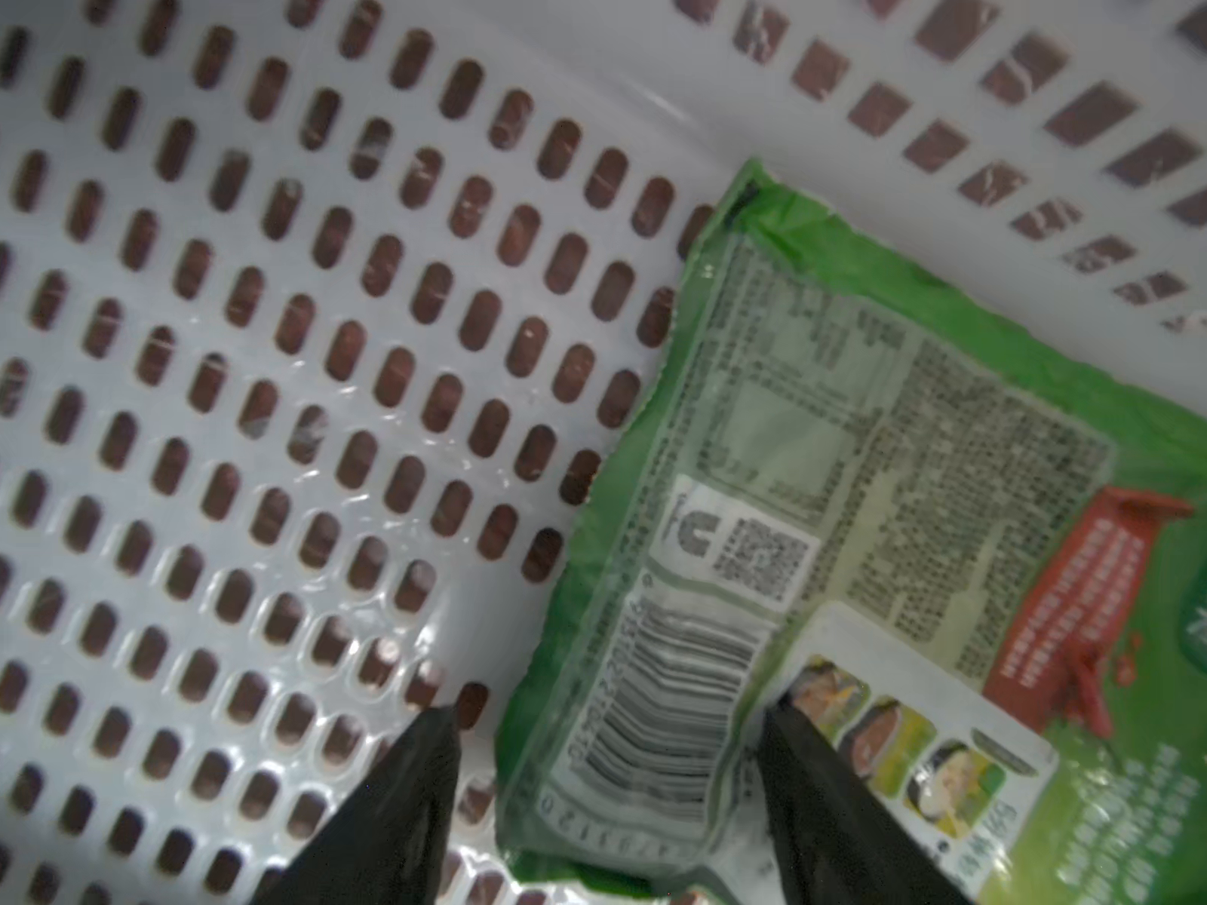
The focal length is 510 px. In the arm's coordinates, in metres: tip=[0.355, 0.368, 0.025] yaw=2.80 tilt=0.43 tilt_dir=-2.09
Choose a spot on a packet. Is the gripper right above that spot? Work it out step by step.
Packet: at (898, 523)
Spot straight below the gripper: (610, 735)
Gap right in the image ~ 0.051 m
Gap up in the image ~ 0.037 m
Image right, in the arm's axes = (cos(yaw), sin(yaw)) = (cos(2.80), sin(2.80)) = (-0.942, 0.335)
Image up, in the arm's axes = (-sin(yaw), cos(yaw)) = (-0.335, -0.942)
Move = gap right * image right + gap up * image up = 0.051 * (-0.942, 0.335) + 0.037 * (-0.335, -0.942) = (-0.060, -0.018) m
New position = tip + move = (0.355, 0.368) + (-0.060, -0.018) = (0.295, 0.350) m
Distance to move = sqrt((-0.060)**2 + (-0.018)**2) = 0.063 m
Lined up (within 0.02 m)? 0.063 >= 0.02, so no
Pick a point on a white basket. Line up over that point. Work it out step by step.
White basket: at (124, 680)
Spot straight below the gripper: (610, 735)
Gap right in the image ~ -0.090 m
Gap up in the image ~ 0.008 m
Image right, in the arm's axes = (cos(yaw), sin(yaw)) = (cos(2.80), sin(2.80)) = (-0.942, 0.335)
Image up, in the arm's axes = (-sin(yaw), cos(yaw)) = (-0.335, -0.942)
Move = gap right * image right + gap up * image up = -0.090 * (-0.942, 0.335) + 0.008 * (-0.335, -0.942) = (0.082, -0.038) m
New position = tip + move = (0.355, 0.368) + (0.082, -0.038) = (0.437, 0.330) m
Distance to move = sqrt(0.082**2 + (-0.038)**2) = 0.090 m
Lined up to begin with (within 0.02 m)? 0.090 >= 0.02, so no
